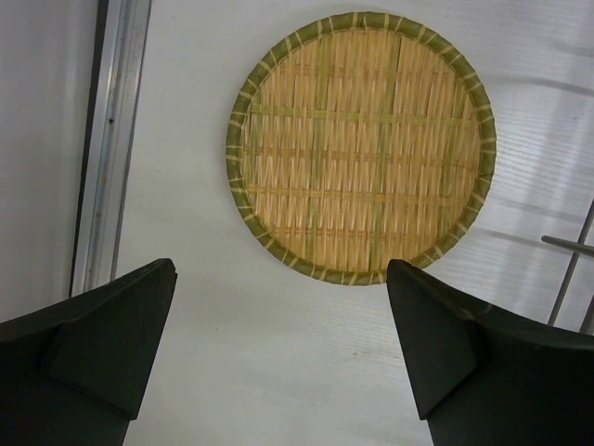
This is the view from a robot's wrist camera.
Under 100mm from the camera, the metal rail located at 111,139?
No.

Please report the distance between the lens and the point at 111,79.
307mm.

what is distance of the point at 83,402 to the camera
85mm.

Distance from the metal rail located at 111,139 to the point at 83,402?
276mm.

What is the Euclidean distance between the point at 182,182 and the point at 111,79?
124mm.

